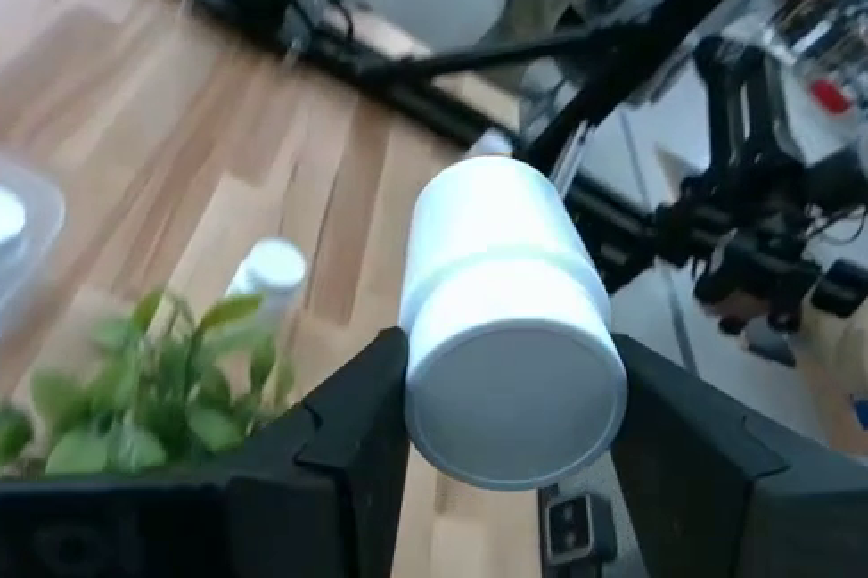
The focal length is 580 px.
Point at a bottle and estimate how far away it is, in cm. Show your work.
Position in the image: (270, 275)
Edges: (240, 264), (295, 297)
Apparent span = √((295 - 240)² + (297 - 264)²) = 64 px
Real span ≈ 4.0 cm
Distance from the camera = focal length · real span / apparent span = 580 · 4.0 / 64 = 36.2 cm
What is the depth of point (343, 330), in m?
0.451
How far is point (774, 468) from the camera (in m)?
0.061
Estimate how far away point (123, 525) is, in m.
0.034
